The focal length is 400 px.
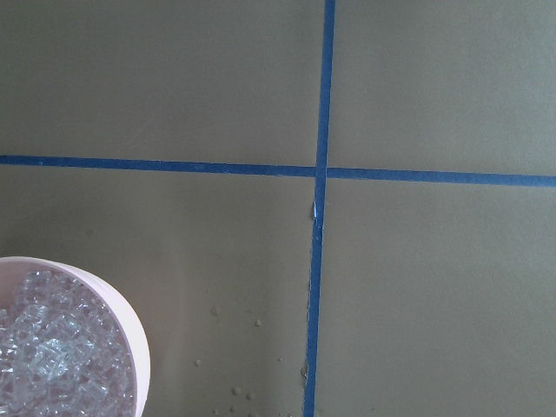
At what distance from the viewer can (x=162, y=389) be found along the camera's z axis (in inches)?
15.65

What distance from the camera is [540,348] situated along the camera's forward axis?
0.370 m

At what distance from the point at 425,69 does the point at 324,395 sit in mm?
330

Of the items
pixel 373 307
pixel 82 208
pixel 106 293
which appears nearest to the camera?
pixel 106 293

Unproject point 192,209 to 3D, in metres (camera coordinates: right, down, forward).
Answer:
(-0.087, 0.003, 0.404)

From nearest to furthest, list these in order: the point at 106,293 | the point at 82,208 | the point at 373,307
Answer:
the point at 106,293 → the point at 373,307 → the point at 82,208

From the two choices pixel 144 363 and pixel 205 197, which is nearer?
pixel 144 363

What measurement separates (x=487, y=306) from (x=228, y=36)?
366 mm

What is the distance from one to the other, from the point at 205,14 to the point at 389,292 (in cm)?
33.5

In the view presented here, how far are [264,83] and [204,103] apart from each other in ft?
0.210

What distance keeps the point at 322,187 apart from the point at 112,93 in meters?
0.239

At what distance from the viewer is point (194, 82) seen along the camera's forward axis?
1.346ft

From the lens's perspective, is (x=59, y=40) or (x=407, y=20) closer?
(x=407, y=20)

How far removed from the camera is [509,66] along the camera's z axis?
0.385 meters

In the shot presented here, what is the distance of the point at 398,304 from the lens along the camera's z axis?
0.383 metres

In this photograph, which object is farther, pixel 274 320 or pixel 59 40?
pixel 59 40

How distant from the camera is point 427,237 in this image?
0.383 metres

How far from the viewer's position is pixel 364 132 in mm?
393

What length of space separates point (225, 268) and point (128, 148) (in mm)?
160

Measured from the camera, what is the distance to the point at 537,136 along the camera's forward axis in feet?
1.245

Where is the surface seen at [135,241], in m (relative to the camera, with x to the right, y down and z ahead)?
(-0.146, 0.034, 0.407)

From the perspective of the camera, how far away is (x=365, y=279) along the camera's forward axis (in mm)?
386

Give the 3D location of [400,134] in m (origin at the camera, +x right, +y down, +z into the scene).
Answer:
(0.118, -0.071, 0.390)
